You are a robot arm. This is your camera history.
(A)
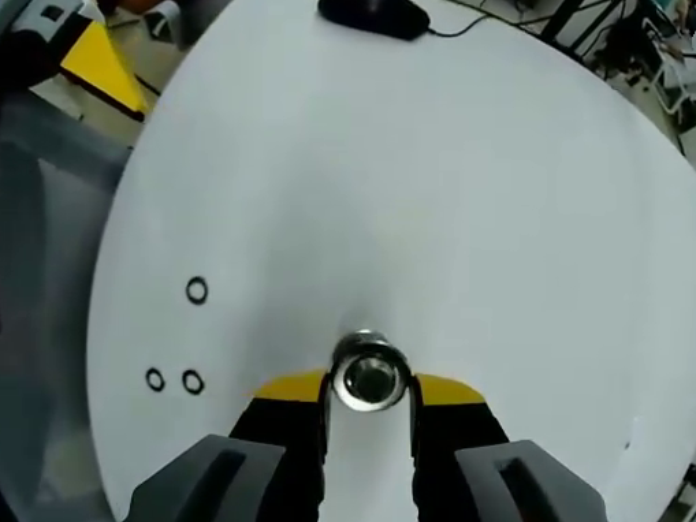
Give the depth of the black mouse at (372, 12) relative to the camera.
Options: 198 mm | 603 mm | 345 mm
198 mm

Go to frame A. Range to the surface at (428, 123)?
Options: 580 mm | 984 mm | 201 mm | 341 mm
201 mm

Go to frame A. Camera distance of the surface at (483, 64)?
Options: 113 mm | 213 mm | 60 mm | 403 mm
213 mm

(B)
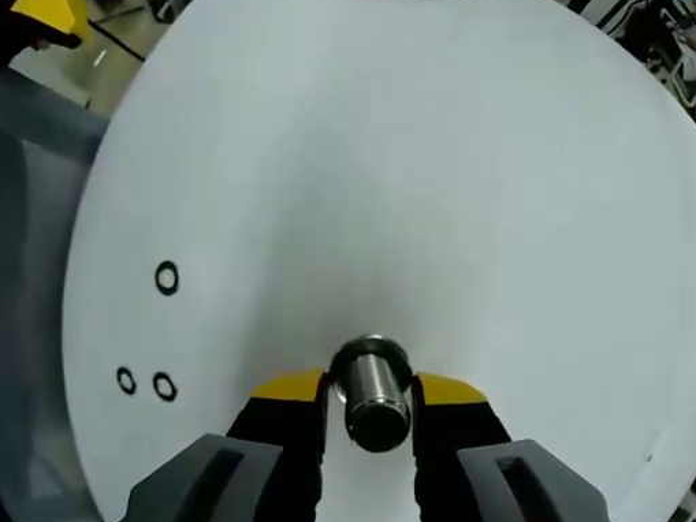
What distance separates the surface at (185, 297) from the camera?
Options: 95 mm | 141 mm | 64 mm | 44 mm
141 mm

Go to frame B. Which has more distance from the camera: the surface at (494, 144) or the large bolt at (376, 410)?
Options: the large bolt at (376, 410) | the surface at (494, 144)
the surface at (494, 144)

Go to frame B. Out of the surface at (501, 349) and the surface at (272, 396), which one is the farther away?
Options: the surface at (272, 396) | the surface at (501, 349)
the surface at (501, 349)

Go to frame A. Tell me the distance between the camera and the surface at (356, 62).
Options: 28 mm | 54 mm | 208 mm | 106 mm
208 mm

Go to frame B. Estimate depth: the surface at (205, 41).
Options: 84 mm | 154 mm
154 mm

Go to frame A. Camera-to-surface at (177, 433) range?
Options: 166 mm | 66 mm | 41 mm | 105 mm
166 mm

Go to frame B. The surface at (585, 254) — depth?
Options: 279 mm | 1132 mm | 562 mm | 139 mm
139 mm

